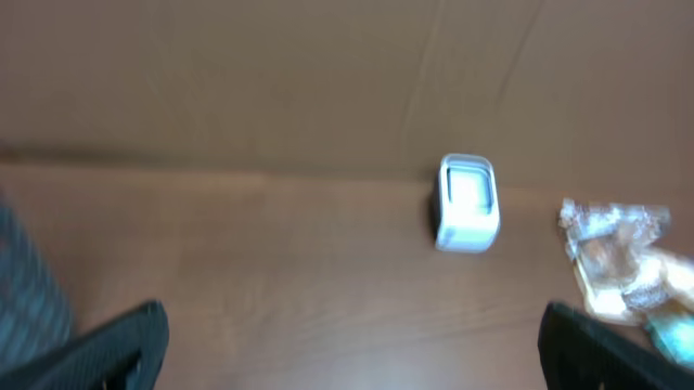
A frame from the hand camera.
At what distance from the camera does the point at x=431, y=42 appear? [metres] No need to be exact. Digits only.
0.50
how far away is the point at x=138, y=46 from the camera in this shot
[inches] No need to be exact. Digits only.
19
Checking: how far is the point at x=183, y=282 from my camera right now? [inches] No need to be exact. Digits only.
19
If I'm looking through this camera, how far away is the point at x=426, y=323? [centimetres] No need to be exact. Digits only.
47
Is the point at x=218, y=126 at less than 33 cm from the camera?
no
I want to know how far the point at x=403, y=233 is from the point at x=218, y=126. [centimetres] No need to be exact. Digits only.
35
